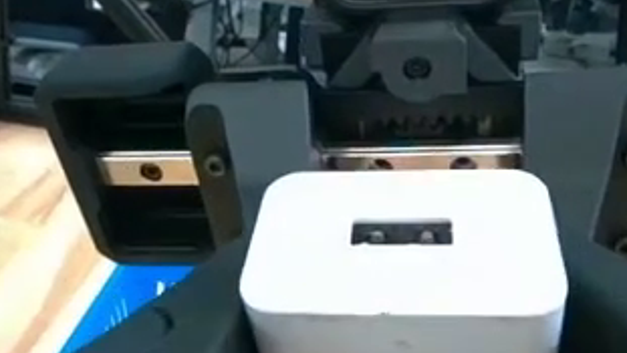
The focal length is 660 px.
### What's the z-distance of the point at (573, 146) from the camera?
4.7 in

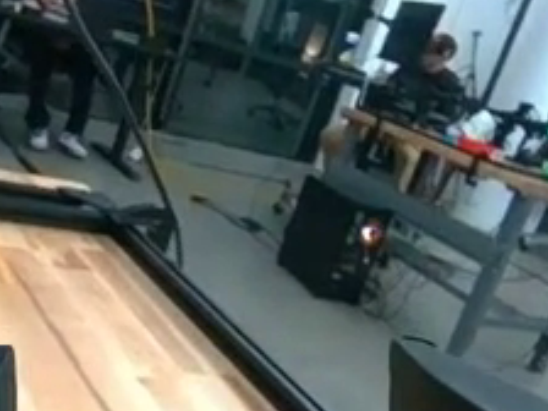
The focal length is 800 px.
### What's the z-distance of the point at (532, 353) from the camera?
146.6 in

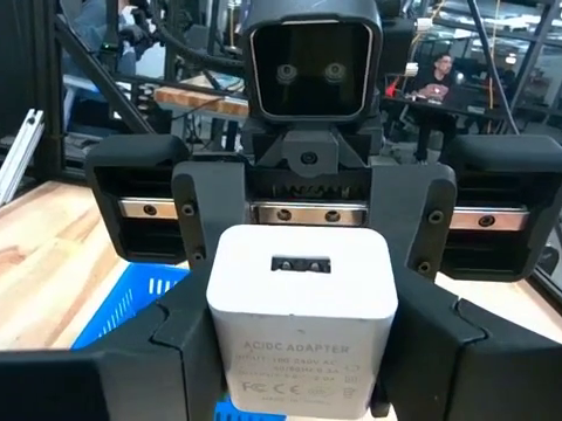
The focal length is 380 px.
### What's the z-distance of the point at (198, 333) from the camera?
2.7 in

